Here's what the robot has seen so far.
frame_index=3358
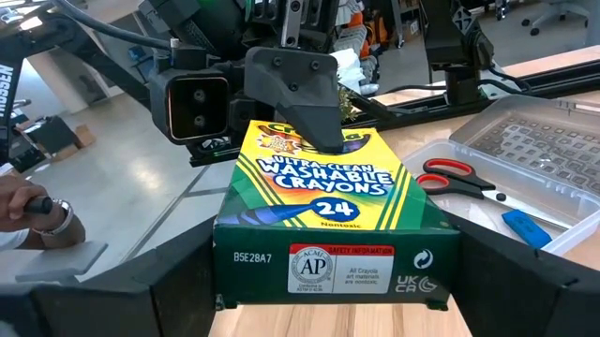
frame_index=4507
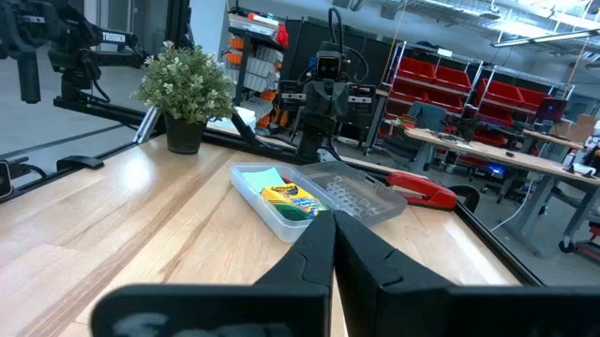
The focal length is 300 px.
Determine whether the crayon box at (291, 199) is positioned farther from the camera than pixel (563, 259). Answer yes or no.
No
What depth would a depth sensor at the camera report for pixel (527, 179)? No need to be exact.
Approximately 3.7 meters
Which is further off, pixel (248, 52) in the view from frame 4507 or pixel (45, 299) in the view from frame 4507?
Pixel (248, 52) in the view from frame 4507
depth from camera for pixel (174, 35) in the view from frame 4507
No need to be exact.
Approximately 0.7 meters
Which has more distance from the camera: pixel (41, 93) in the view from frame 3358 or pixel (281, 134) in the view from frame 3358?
Pixel (41, 93) in the view from frame 3358
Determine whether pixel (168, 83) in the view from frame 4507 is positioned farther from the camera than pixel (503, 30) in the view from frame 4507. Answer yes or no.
No
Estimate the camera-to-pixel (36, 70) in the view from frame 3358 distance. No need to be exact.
Approximately 4.5 meters
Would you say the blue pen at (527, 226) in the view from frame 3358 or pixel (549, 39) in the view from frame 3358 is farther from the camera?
Pixel (549, 39) in the view from frame 3358
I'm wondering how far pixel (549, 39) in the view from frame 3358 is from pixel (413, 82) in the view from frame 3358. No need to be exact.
Approximately 1.2 meters
